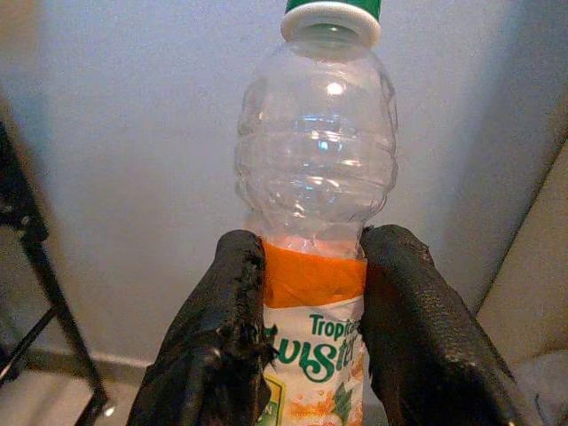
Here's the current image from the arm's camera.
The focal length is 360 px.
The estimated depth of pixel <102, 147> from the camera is 519 mm.
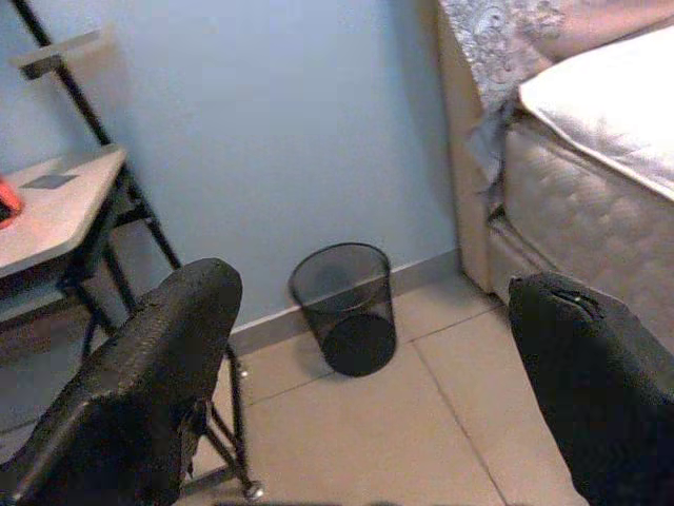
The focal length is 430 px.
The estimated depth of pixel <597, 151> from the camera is 637 mm.
